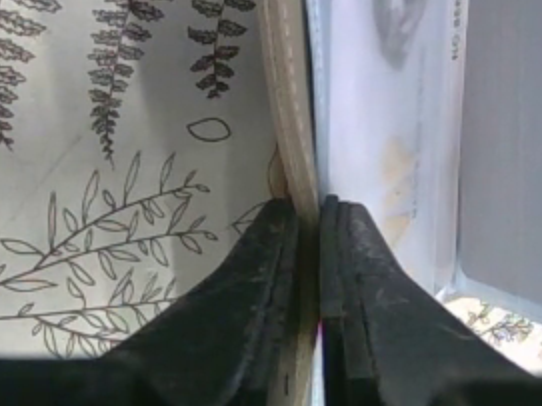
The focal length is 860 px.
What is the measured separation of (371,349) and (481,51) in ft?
0.34

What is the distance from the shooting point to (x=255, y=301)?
9.7 cm

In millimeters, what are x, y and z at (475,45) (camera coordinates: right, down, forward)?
(42, -32, 170)

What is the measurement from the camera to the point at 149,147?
0.15m

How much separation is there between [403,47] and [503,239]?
53mm

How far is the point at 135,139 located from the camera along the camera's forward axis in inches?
5.93

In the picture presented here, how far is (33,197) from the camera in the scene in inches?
5.64

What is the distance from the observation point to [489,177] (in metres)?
0.18

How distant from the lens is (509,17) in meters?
0.16

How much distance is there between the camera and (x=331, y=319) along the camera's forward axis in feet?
0.30

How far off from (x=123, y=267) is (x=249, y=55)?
4.5 cm

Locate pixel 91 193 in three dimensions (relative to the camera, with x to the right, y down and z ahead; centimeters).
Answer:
(-3.0, -0.2, 14.9)

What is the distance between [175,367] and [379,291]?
30 mm

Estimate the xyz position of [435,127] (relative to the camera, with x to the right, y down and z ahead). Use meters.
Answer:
(0.033, -0.015, 0.171)

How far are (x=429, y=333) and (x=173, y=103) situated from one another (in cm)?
8.0

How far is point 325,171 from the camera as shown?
0.463ft

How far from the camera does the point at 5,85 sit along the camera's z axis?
0.13 meters
